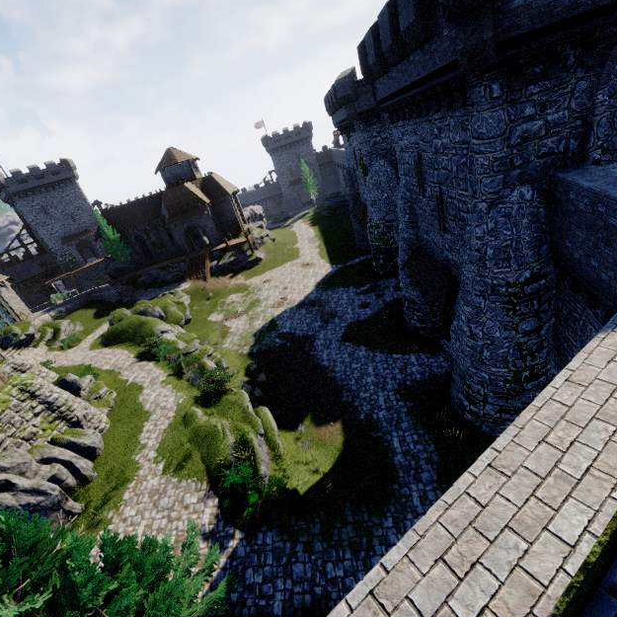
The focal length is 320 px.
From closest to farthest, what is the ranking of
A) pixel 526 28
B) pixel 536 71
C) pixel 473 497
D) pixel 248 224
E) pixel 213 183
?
pixel 473 497
pixel 526 28
pixel 536 71
pixel 213 183
pixel 248 224

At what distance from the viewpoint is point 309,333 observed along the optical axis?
26241 mm

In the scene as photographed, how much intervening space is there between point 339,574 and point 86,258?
75.6 meters

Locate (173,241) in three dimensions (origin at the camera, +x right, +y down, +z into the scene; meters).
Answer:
(-20.94, -10.42, 49.02)

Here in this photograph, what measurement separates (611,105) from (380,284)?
61.8 ft

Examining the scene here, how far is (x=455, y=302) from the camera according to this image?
48.2 feet

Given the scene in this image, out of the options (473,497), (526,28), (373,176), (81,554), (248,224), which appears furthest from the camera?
(248,224)

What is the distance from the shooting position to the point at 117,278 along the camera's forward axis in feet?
153

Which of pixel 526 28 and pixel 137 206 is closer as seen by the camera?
pixel 526 28

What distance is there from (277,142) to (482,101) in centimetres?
7081

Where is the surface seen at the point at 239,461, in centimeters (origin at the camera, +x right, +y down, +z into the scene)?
(-312, 691, 1426)

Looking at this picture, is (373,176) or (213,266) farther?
(213,266)

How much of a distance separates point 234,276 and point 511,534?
41.7 meters

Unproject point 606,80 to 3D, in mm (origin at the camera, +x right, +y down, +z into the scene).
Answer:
(8629, -6603, 9153)

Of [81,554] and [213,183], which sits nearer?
[81,554]

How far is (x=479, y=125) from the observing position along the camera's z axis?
9843mm

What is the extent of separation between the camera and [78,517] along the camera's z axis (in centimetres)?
1390

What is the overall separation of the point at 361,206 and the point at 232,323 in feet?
59.1

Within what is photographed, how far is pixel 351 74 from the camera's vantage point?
80.9 feet

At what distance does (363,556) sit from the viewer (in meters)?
11.5

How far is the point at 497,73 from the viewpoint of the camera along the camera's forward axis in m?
9.00

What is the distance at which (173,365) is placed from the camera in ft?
74.5

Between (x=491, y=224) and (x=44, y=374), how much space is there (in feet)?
84.1
